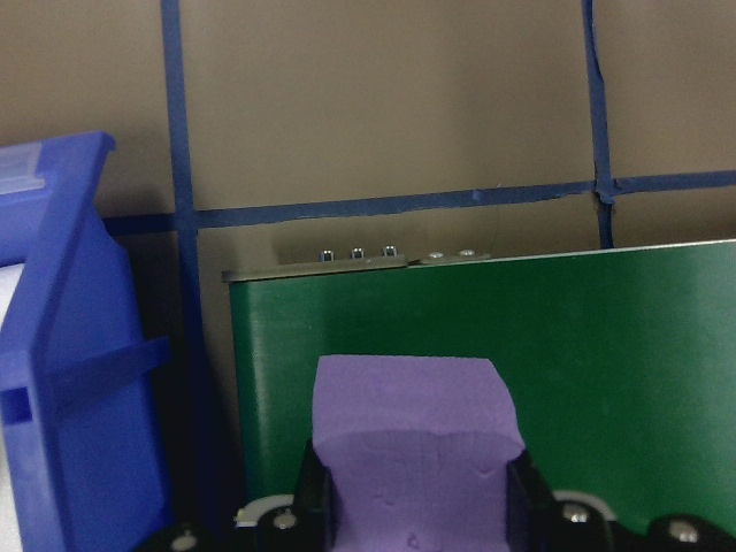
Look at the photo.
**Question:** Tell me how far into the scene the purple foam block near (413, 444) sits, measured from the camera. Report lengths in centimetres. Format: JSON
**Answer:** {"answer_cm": 13.5}

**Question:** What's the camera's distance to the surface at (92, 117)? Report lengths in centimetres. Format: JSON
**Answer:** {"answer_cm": 29.0}

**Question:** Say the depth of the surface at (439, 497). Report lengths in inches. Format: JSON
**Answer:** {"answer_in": 5.3}

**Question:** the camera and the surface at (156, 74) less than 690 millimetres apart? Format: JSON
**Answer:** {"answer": true}

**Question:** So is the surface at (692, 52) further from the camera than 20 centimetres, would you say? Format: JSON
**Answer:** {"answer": true}

